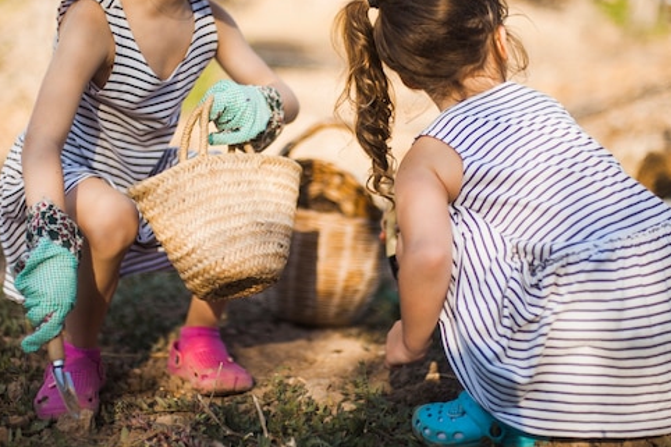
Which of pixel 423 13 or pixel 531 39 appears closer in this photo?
pixel 423 13

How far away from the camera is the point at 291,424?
88.9 inches

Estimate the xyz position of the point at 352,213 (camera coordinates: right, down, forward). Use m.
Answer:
(0.06, -0.03, 3.39)

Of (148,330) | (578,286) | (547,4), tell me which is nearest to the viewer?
(578,286)

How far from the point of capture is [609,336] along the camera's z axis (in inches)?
79.4

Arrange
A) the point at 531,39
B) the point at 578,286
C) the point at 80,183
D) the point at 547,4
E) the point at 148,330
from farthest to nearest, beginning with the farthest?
1. the point at 547,4
2. the point at 531,39
3. the point at 148,330
4. the point at 80,183
5. the point at 578,286

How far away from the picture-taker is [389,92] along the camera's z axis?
2564mm

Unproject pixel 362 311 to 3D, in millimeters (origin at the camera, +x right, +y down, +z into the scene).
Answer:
(94, 304, 3372)

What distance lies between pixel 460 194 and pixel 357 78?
1.64ft

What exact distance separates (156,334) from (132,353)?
17 centimetres

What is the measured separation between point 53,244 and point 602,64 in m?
8.27

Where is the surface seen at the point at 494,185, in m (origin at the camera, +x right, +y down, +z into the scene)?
(0.34, -0.08, 2.11)

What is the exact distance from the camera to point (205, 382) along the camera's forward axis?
260 centimetres

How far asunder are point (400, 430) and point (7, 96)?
5.28 metres

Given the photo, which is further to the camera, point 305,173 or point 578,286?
point 305,173

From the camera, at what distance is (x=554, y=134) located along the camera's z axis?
2165 millimetres

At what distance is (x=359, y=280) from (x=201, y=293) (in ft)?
3.25

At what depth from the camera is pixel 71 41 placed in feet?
7.80

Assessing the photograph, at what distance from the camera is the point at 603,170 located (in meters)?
2.15

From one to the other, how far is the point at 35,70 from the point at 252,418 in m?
5.07

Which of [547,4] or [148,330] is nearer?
[148,330]

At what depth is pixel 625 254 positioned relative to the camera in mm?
2040

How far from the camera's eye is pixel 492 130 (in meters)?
2.13
